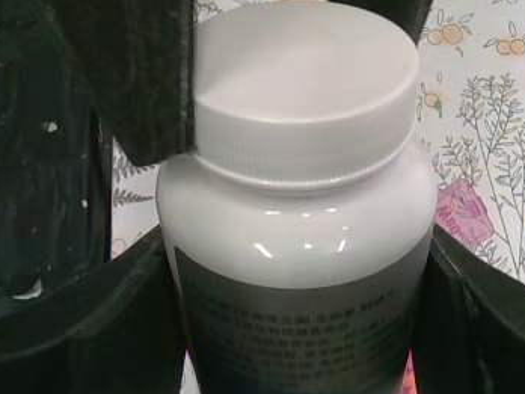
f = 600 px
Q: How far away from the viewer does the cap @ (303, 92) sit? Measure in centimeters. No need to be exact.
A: 8 cm.
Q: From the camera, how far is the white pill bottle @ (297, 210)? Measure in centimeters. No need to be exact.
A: 9 cm.
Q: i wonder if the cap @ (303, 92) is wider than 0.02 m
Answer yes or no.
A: Yes.
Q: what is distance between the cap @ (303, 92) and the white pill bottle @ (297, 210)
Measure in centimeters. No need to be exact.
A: 2 cm.
